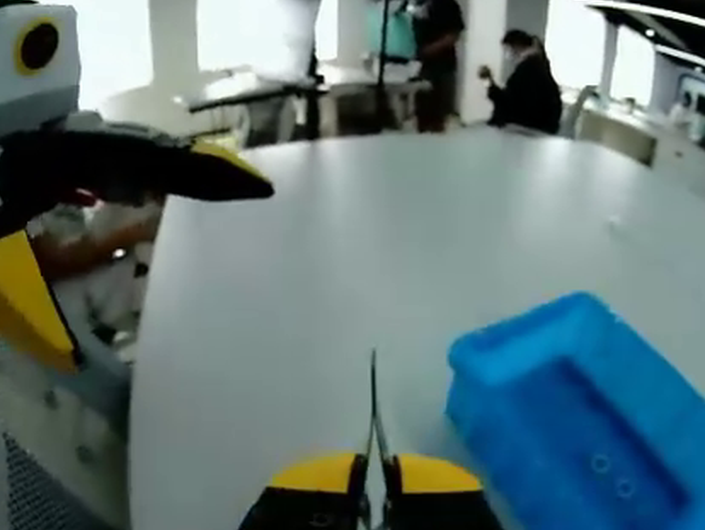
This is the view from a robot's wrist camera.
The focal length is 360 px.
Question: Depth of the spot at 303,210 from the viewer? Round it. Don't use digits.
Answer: forty-three centimetres

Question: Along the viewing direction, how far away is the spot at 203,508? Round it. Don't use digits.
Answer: fifteen centimetres

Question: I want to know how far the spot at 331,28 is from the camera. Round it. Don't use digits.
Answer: three hundred sixty-three centimetres

